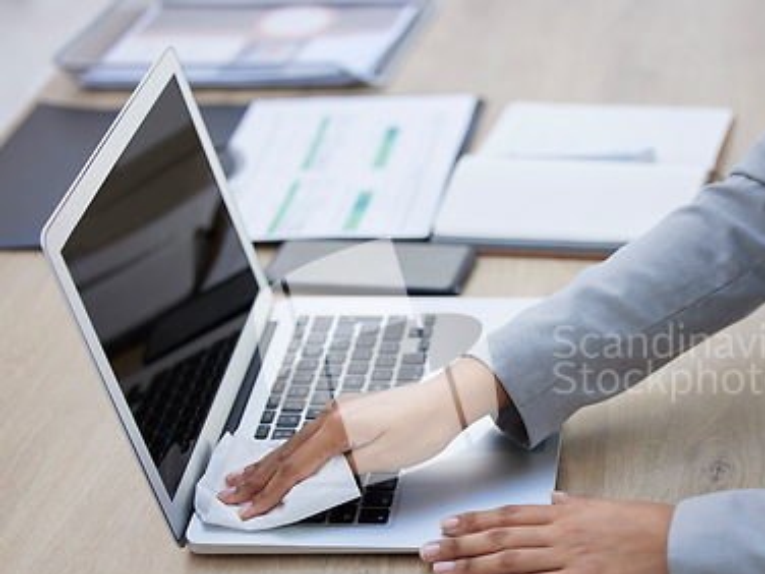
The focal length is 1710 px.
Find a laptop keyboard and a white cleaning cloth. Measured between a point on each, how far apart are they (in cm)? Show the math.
Laptop keyboard: pixel (344, 373), depth: about 128.8 cm
White cleaning cloth: pixel (293, 501), depth: about 115.7 cm
Offset across the image: about 8.7 cm
Depth offset = 128.8 - 115.7 = 13.1 cm
Straight-line distance = sqrt(offset across the image^2 + depth offset^2) = sqrt(8.7^2 + 13.1^2) = 15.7 cm
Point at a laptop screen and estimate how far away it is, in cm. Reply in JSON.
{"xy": [161, 281], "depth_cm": 122.0}
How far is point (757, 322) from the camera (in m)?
1.360
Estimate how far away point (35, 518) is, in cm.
121.3
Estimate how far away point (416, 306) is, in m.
1.378
